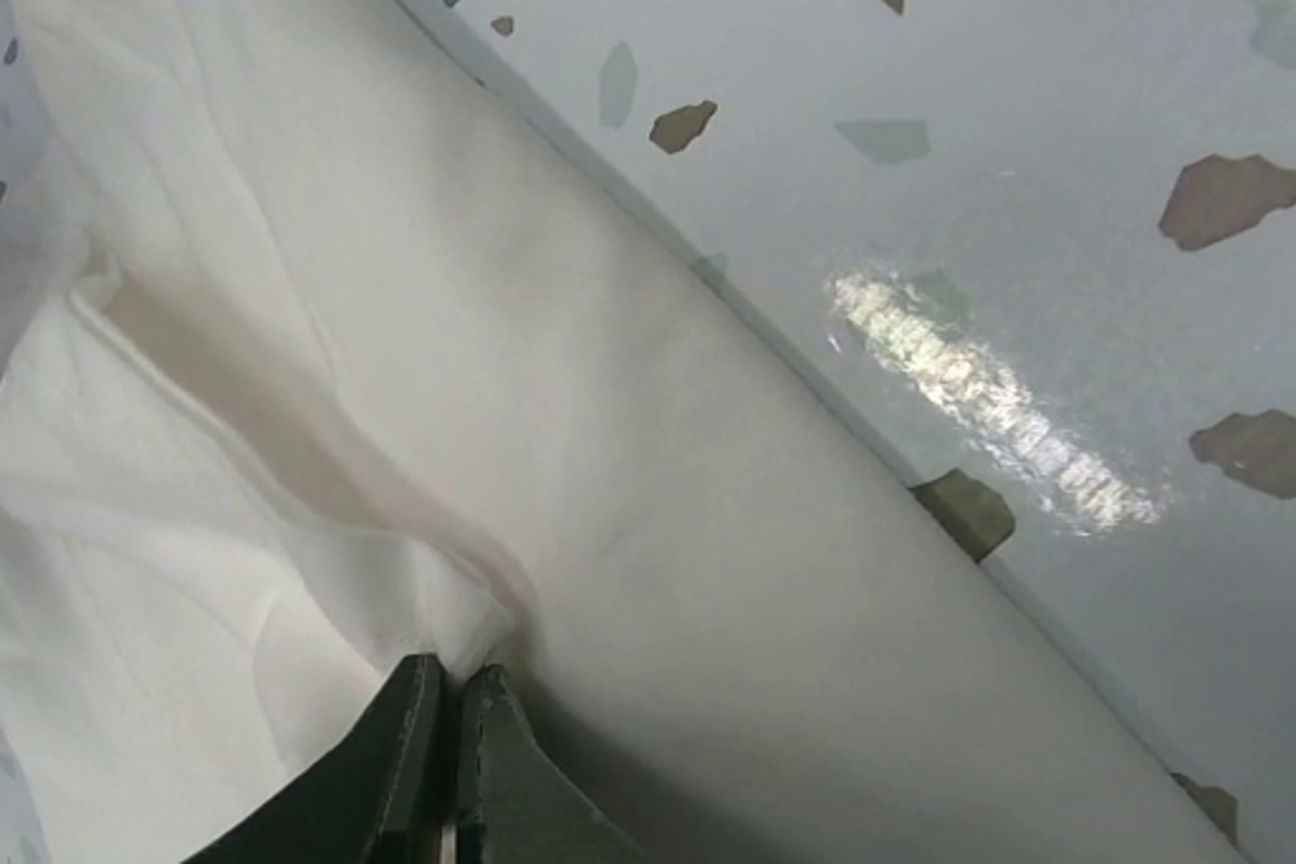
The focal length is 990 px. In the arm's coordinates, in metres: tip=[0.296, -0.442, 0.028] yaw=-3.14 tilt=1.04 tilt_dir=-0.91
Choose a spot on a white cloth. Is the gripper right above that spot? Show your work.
White cloth: pixel (458, 357)
Going straight down, the gripper lands at: (504, 670)
Offset right in the picture ≈ 0.000 m
Offset up in the picture ≈ 0.048 m
Picture right, in the arm's axes = (cos(yaw), sin(yaw)) = (cos(-3.14), sin(-3.14)) = (-1.000, -0.002)
Picture up, in the arm's axes = (-sin(yaw), cos(yaw)) = (0.002, -1.000)
Move = offset right × picture right + offset up × picture up = 0.000 × (-1.000, -0.002) + 0.048 × (0.002, -1.000) = (0.000, -0.048) m
Goal = tip + move = (0.296, -0.442) + (0.000, -0.048) = (0.296, -0.490) m
Distance to move = √(0.000² + (-0.048)²) = 0.048 m
Lined up (within 0.02 m)? 0.048 ≥ 0.02, so no
